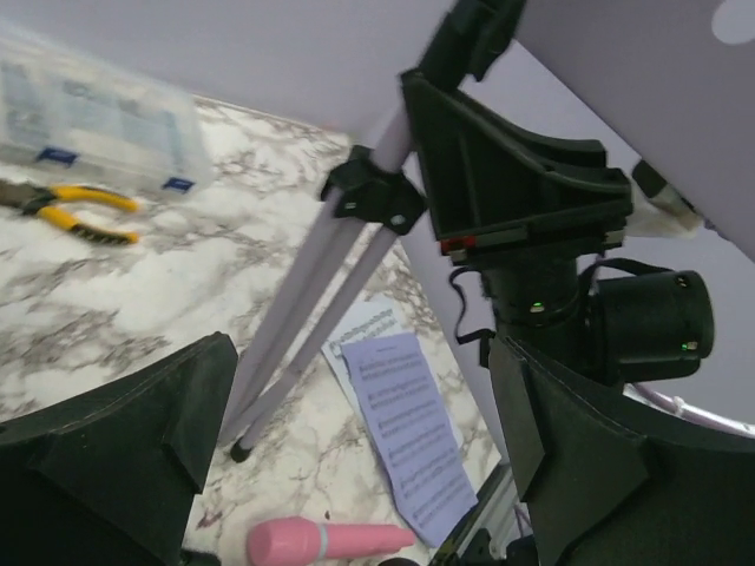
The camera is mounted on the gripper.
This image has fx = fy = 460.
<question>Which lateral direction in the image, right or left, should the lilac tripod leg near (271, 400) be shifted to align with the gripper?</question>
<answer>right</answer>
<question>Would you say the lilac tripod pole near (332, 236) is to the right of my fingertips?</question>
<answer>Nope.</answer>
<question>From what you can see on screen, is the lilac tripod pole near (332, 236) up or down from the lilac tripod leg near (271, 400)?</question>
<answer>up</answer>
